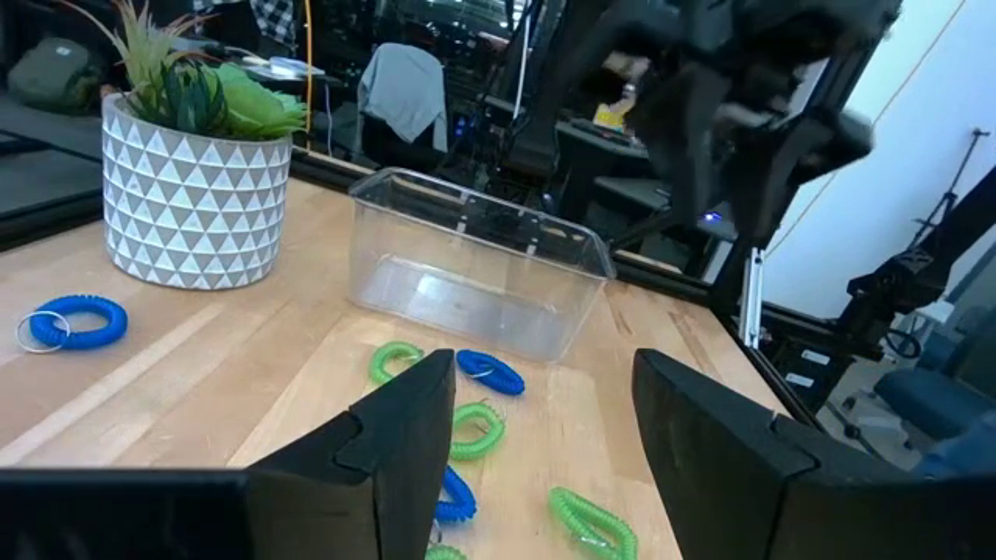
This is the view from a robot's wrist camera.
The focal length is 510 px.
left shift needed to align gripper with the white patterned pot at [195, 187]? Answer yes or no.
Yes.
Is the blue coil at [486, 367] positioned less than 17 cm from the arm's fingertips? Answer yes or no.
No.
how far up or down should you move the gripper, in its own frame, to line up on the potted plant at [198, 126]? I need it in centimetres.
Shift 4.0 cm up.
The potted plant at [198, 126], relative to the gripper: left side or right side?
left
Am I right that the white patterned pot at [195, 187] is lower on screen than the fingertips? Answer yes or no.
No.
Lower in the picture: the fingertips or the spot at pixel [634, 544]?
The spot at pixel [634, 544] is lower in the picture.
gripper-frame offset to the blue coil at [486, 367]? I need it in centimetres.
You'd move 2.4 cm left, 15.1 cm down and 27.4 cm forward.
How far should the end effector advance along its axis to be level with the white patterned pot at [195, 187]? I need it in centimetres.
About 27.1 cm, forward only.
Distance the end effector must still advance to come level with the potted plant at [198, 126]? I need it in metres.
0.280 m forward.
